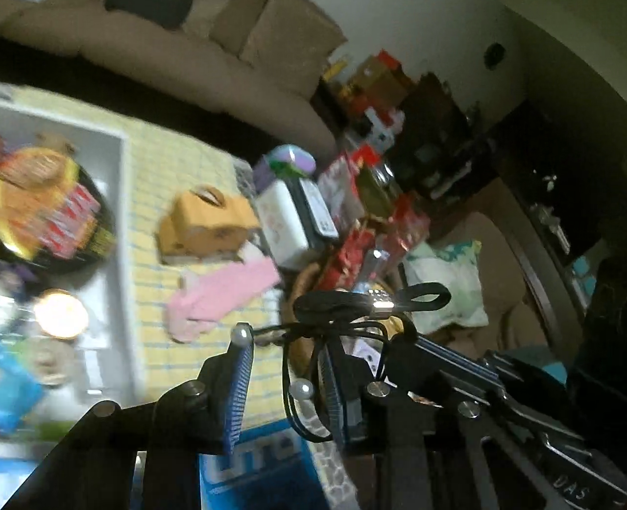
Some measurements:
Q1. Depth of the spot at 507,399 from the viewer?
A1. 9.7 cm.

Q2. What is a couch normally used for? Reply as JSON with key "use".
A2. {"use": "sitting or lounging"}

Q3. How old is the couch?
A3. Can't tell from the photo.

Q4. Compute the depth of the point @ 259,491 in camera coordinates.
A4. 25.9 cm.

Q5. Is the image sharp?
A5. No, the image is somewhat blurry and grainy.

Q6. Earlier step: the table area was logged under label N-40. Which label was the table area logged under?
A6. The table area was logged under label N-40.

